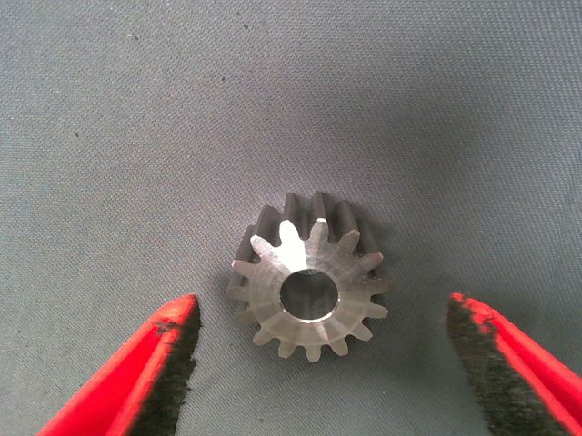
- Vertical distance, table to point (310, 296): 1.9 centimeters
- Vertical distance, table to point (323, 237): 2.5 centimeters
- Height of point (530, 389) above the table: 5.3 centimeters
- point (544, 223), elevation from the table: 0.0 centimeters
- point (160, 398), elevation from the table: 5.2 centimeters
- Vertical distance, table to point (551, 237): 0.0 centimeters
